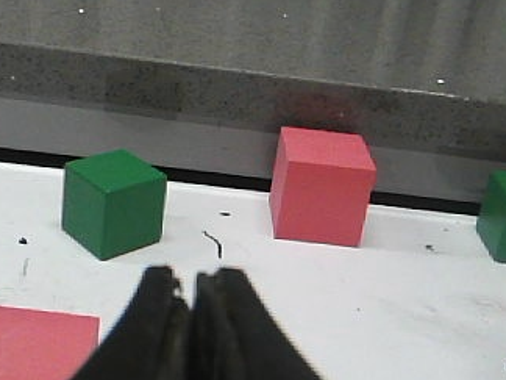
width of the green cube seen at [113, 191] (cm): 6.4
